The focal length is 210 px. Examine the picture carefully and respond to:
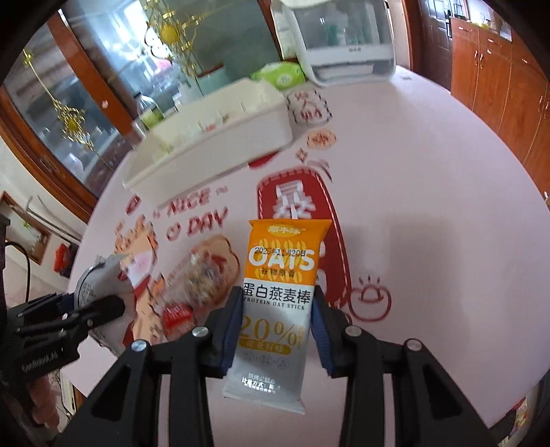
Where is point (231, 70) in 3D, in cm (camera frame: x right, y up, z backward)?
(-14.6, 54.9, -52.5)

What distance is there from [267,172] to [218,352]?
0.924 ft

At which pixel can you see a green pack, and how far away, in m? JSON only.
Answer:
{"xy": [280, 76], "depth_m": 0.444}

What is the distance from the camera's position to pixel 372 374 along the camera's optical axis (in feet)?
0.171

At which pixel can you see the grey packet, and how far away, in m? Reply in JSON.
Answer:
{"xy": [96, 279], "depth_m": 0.130}

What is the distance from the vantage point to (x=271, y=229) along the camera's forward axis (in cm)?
11.5

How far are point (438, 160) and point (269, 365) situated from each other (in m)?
0.335

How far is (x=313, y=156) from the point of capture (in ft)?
0.981

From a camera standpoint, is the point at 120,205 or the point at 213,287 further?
the point at 120,205

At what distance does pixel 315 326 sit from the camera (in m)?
0.093

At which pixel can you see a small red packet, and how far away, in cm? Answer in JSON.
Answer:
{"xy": [177, 316], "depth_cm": 20.0}

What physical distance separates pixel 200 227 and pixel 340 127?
28.7 centimetres

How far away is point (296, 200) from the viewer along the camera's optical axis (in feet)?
0.872

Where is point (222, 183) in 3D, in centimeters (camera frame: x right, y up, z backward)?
(-8.6, 8.7, -33.0)

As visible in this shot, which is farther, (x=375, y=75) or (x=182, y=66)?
(x=182, y=66)

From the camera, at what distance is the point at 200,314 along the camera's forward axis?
0.203 metres

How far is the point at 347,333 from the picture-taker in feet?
0.244

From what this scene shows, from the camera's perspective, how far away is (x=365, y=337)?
0.232 ft

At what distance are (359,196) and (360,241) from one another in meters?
0.063

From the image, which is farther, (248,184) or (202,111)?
(202,111)
